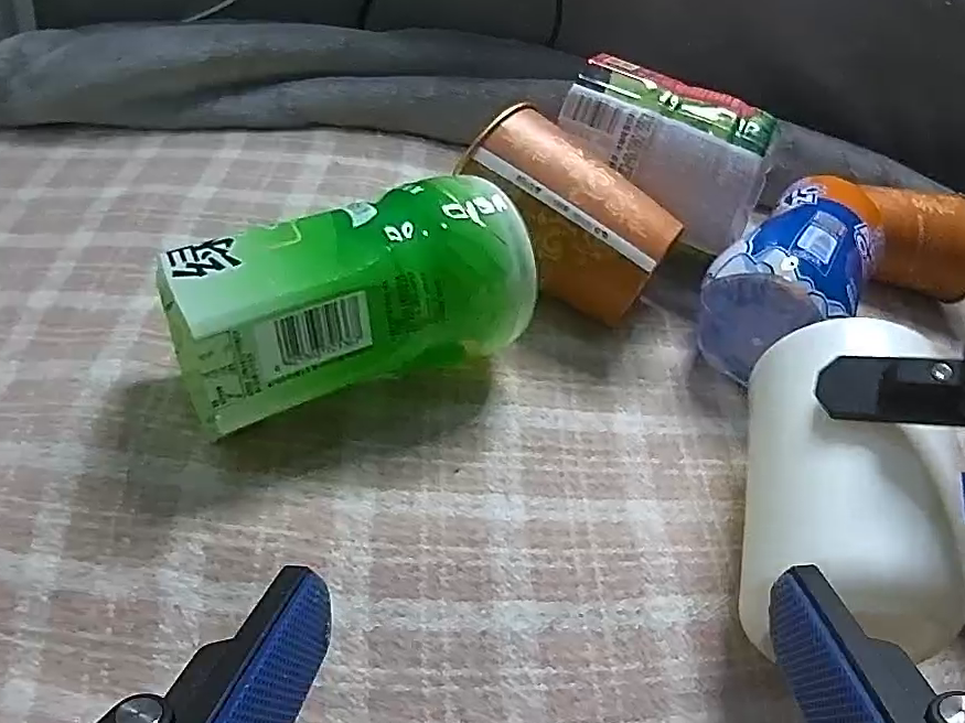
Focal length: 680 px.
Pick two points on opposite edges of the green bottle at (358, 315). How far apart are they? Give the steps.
Real span ~ 5.4 cm
Edge pixels: (326, 210), (377, 376)
Apparent span = sqrt((377 - 326)**2 + (376 - 210)**2) = 174 px
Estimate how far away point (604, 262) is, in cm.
25.6
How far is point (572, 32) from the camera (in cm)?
35.8
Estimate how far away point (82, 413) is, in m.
0.191
